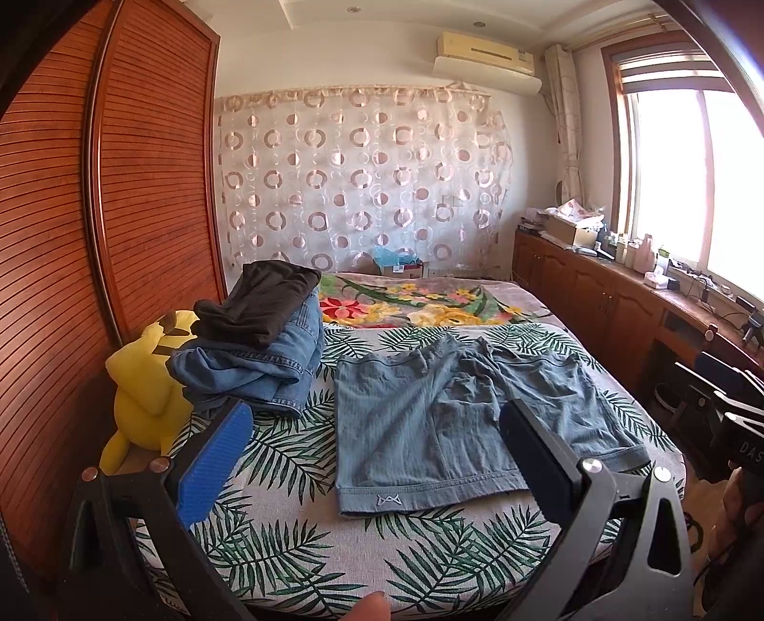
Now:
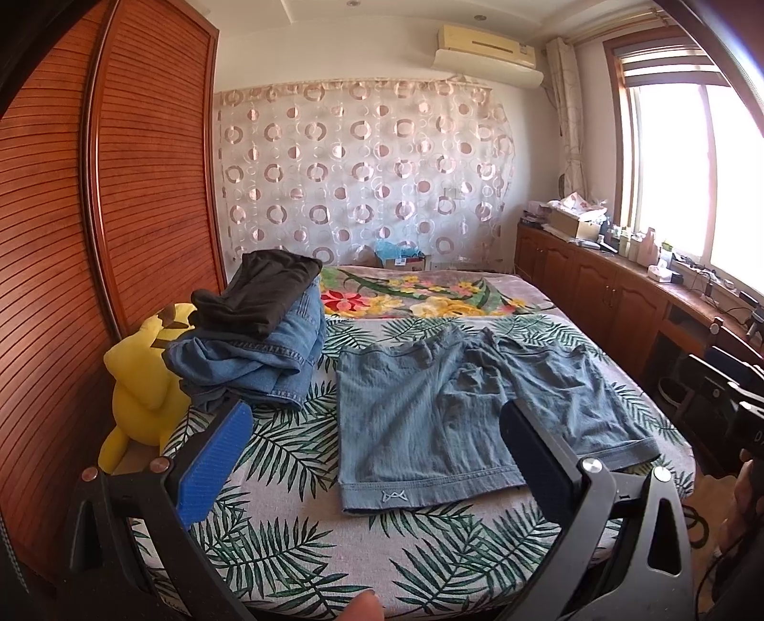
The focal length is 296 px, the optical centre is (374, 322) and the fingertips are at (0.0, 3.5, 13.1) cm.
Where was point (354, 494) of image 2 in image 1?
[351, 498]
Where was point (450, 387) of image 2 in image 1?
[444, 395]
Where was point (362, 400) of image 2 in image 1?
[359, 408]
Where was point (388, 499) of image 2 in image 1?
[383, 503]
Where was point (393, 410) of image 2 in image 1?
[389, 417]
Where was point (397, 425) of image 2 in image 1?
[392, 433]
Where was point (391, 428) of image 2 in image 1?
[387, 436]
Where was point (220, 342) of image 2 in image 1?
[222, 352]
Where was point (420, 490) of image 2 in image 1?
[414, 495]
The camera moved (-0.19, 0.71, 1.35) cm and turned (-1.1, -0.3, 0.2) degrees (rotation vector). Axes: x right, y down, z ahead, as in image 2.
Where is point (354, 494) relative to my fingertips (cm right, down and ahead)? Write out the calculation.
Match in image 1: (351, 498)
Lens distortion: too large to triangulate
Depth by eye ~ 22.3 cm
Right of the camera ~ -1.7 cm
Down from the camera ~ 14.8 cm
From the fingertips = (right, down, depth) - fingertips = (-1.7, 14.8, 22.3) - (0.0, 3.5, 13.1) = (-1.7, 11.3, 9.2) cm
Would closing now pinch that exact spot? no
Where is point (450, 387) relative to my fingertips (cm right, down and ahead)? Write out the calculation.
Match in image 1: (444, 395)
Lens distortion: small
Corrected for the turn = (444, 395) rotated by (1.1, 0.3, -0.2) degrees = (446, 389)
Shift in x = 446 - 450 = -4 px, too small to triangulate
Depth by eye ~ 36.2 cm
Right of the camera ~ 9.6 cm
Down from the camera ~ 8.2 cm
From the fingertips = (right, down, depth) - fingertips = (9.6, 8.2, 36.2) - (0.0, 3.5, 13.1) = (9.6, 4.7, 23.1) cm
Would closing now pinch that exact spot? no
